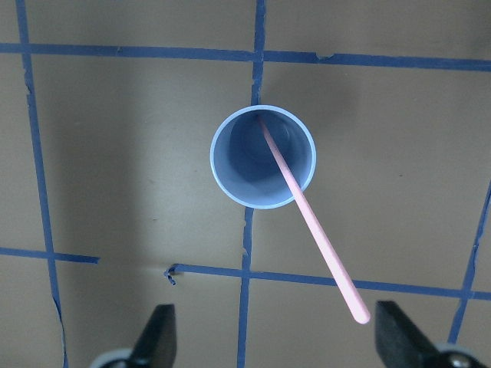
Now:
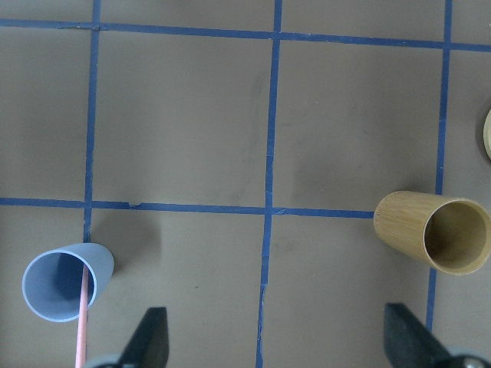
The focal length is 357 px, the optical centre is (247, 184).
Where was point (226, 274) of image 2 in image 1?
[446, 159]
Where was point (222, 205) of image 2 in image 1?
[455, 58]
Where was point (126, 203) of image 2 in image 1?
[313, 54]
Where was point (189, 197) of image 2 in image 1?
[407, 44]
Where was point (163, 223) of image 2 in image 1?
[364, 83]
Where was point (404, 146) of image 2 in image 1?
out of view
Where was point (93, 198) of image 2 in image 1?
[266, 48]
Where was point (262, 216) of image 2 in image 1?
out of view
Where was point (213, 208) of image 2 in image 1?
[441, 61]
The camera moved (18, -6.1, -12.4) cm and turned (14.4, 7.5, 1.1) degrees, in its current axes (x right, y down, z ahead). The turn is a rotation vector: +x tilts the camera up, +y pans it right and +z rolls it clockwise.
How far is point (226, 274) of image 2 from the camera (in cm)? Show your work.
In image 1: (446, 159)
Lens distortion: small
Corrected for the turn = (446, 159) rotated by (-14.4, -7.5, -1.1) degrees = (391, 245)
Disparity in x = 391 - 226 = 165 px
Pixels from centre = 391 - 247 = 144 px
Depth = (focal length * move right - pixels from centre * move ahead) / disparity = (357 * 18 - 144 * (-12.4)) / 165 = (6426 - (-1785.6)) / 165 = 8211.6 / 165 = 49.8 cm
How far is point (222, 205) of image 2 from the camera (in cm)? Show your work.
In image 1: (455, 58)
Lens distortion: small
Corrected for the turn = (455, 58) rotated by (-14.4, -7.5, -1.1) degrees = (386, 154)
Disparity in x = 386 - 222 = 164 px
Pixels from centre = 386 - 247 = 139 px
Depth = (focal length * move right - pixels from centre * move ahead) / disparity = (357 * 18 - 139 * (-12.4)) / 164 = (6426 - (-1723.6)) / 164 = 8149.6 / 164 = 49.7 cm
